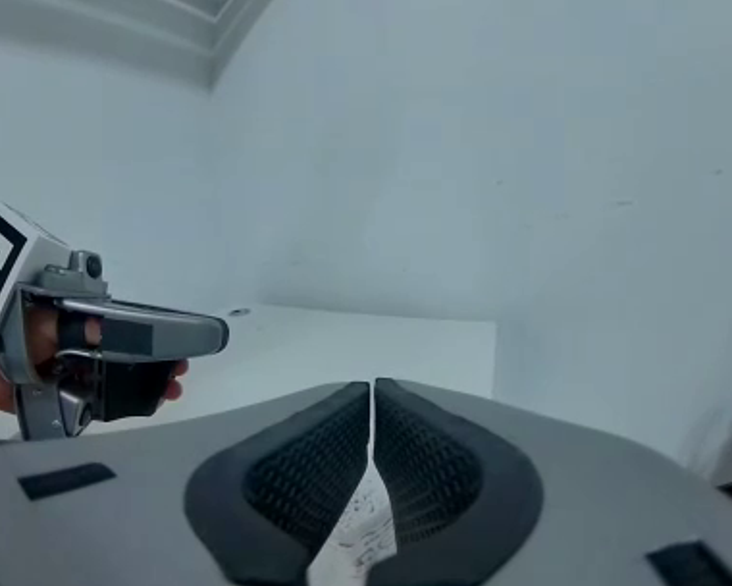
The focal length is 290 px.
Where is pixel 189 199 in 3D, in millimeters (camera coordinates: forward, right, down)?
(917, -636, -312)

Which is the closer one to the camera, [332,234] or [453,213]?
[453,213]

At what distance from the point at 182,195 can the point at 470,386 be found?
1.042m

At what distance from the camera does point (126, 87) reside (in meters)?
0.630

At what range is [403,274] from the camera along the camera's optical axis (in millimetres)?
752

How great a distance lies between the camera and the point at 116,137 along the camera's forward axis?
654 millimetres

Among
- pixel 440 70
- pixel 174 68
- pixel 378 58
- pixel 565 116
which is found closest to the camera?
pixel 565 116

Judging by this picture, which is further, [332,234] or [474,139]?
[332,234]

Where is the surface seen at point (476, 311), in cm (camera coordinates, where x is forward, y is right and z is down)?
(69.4, 27.1, 5.0)

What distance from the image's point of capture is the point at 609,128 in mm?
448

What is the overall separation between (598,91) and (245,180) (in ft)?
3.448

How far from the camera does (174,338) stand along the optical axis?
162 millimetres

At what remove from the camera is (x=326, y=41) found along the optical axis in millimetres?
657

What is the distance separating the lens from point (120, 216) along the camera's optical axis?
0.715 meters

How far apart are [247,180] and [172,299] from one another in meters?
0.481

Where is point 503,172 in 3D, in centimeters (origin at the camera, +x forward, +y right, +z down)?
(58.0, 31.6, -26.6)

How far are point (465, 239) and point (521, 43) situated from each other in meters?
0.499

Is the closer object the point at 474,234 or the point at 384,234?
the point at 474,234

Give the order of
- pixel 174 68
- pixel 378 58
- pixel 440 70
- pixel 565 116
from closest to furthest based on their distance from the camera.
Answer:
pixel 565 116, pixel 440 70, pixel 378 58, pixel 174 68

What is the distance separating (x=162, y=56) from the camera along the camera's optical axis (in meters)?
0.700

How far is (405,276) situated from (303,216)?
0.356m

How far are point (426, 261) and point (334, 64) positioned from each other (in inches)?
24.46

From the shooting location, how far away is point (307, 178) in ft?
2.624
